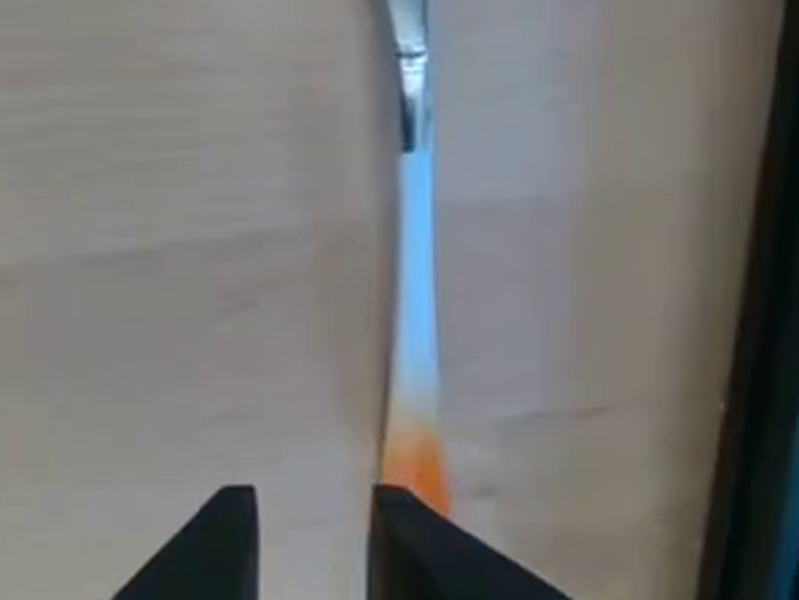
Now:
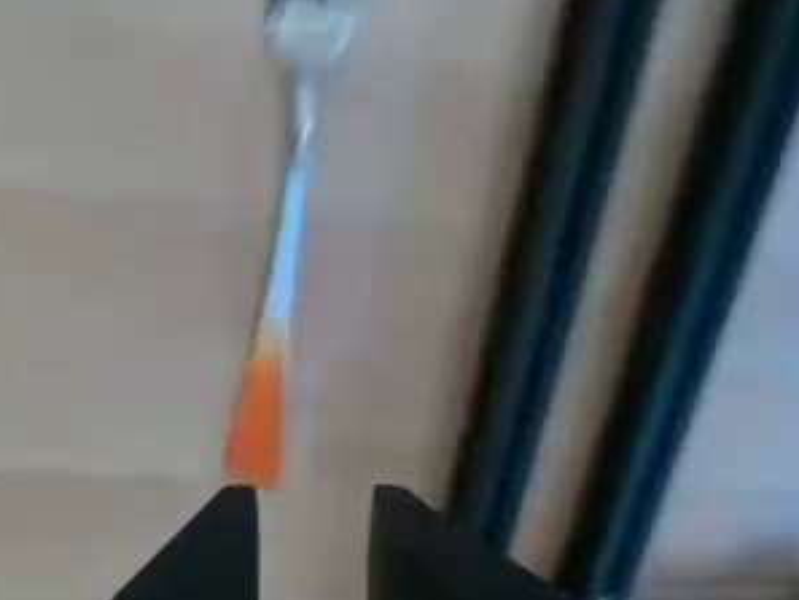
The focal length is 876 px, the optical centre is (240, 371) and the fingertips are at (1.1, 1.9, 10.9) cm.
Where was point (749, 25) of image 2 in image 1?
out of view
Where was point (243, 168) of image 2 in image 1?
[323, 148]
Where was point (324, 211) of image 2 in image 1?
[462, 194]
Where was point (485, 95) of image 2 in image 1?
out of view
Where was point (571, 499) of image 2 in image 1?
out of view
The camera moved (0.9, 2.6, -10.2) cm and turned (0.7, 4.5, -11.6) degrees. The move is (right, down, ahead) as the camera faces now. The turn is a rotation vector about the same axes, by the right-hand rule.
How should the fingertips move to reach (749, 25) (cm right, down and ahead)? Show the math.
Same point in image 1: out of view, so can't triangulate
Estimated depth ~ 25.2 cm
Right of the camera ~ 14.8 cm
Down from the camera ~ -10.1 cm
Offset = (right, down, depth) - fingertips = (14.8, -10.1, 25.2) - (1.1, 1.9, 10.9) = (13.7, -12.0, 14.3) cm
Is that point where the fingertips would close? no
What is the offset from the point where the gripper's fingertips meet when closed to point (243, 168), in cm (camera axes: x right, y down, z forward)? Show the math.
Same point in image 1: (323, 148)
Lens distortion: small
With the camera's turn undone = (323, 148) rotated by (-0.7, -4.5, 11.6) degrees = (296, 175)
Parallax in x = 296 - 243 = 53 px
Pixels from centre = 296 - 240 = 56 px
Depth = (focal length * move right - pixels from centre * move ahead) / parallax = (876 * 0.9 - 56 * (-10.2)) / 53 = (788.4 - (-571.2)) / 53 = 1359.6 / 53 = 25.7 cm
Right of the camera = (x - centre x) * depth / focal length = (243 - 240) * 25.7 / 876 = 0.1 cm
Down from the camera = (y - centre y) * depth / focal length = (168 - 371) * 25.7 / 876 = -6.0 cm
Offset = (right, down, depth) - fingertips = (0.1, -6.0, 25.7) - (1.1, 1.9, 10.9) = (-1.0, -7.9, 14.8) cm
Is that point where the fingertips would close? no
